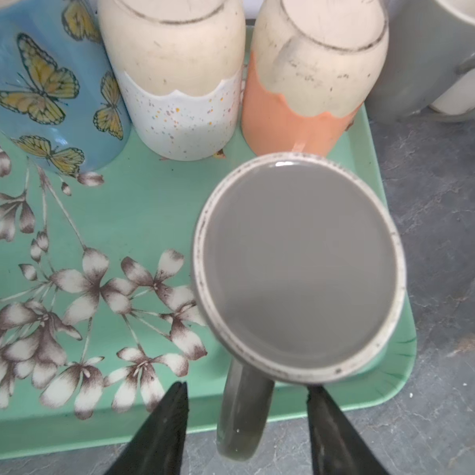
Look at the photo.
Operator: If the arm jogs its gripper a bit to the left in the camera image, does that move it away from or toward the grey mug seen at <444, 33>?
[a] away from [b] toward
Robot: a
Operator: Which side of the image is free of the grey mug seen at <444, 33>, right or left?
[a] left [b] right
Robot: a
